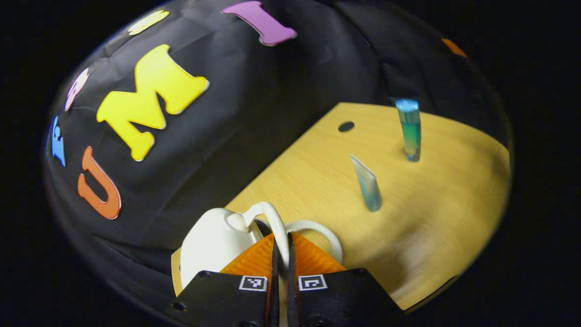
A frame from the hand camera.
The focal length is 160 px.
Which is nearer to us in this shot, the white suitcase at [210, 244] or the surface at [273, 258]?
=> The surface at [273, 258]
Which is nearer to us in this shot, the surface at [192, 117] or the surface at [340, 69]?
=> The surface at [192, 117]
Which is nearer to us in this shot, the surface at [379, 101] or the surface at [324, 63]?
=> The surface at [324, 63]
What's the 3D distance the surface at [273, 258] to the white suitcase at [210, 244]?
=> ~0.074 m
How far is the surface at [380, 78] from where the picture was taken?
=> ~0.467 m
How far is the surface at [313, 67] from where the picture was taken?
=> ~0.464 m
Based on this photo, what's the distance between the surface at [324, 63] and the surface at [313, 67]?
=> ~0.048 m
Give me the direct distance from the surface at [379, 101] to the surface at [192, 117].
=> ~0.687 m
